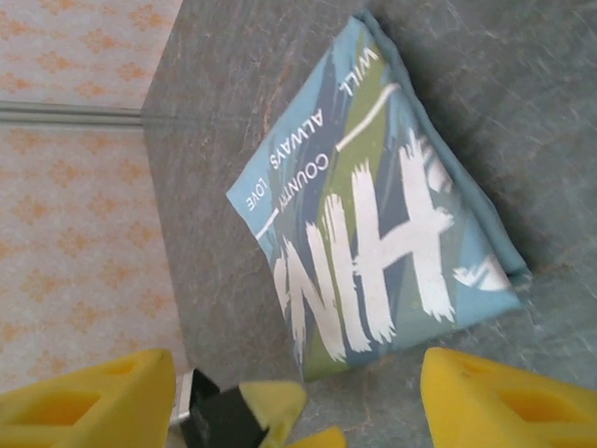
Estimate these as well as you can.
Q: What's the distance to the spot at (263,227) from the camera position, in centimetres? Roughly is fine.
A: Close to 38 cm.
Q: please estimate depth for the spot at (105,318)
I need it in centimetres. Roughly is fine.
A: Its depth is about 72 cm.
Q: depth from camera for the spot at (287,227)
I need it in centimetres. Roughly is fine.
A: The spot at (287,227) sits about 33 cm away.
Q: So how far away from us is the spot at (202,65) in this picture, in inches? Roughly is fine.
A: That's 21 in.
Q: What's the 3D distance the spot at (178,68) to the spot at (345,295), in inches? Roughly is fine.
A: About 20 in, straight-line.
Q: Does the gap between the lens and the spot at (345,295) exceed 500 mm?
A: No.
